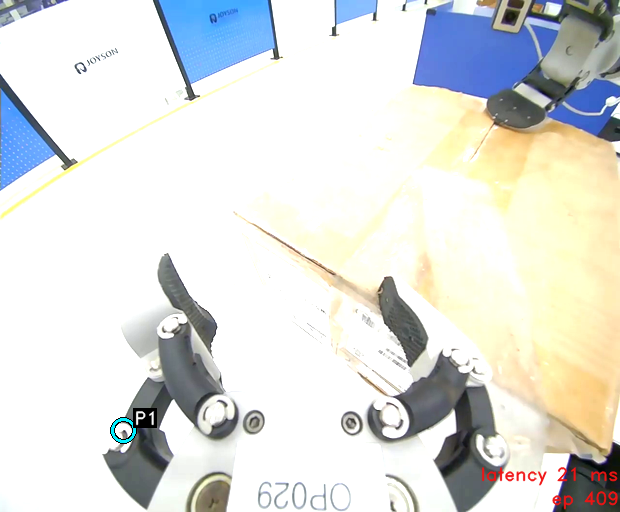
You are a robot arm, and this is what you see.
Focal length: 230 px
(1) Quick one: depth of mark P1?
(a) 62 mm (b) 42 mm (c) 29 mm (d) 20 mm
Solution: a
